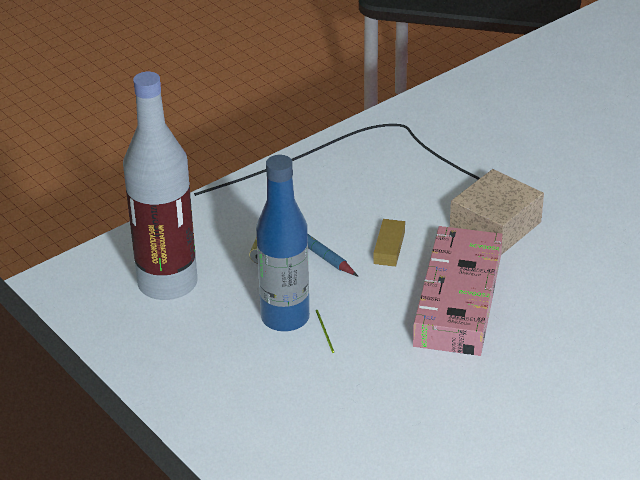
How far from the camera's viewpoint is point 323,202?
203.3cm

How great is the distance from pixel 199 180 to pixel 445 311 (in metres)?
1.63

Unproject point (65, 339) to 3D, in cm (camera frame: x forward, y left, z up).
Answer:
(183.1, 30.7, -12.0)

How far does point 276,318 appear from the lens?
182.5 cm

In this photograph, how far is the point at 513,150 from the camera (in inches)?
83.38

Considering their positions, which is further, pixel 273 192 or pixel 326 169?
pixel 326 169

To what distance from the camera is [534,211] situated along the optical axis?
1.96 meters

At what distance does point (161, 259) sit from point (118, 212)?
1456 millimetres

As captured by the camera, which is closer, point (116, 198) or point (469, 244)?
point (469, 244)

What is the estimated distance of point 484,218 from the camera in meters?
1.93

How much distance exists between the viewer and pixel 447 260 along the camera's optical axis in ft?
6.15

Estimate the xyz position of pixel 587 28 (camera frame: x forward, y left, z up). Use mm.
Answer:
(2366, -417, 329)

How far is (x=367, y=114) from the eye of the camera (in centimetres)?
219.2

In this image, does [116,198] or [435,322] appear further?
[116,198]

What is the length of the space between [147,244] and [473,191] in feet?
1.42

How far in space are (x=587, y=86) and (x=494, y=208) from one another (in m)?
0.40

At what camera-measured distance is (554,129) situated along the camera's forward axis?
2.16 m
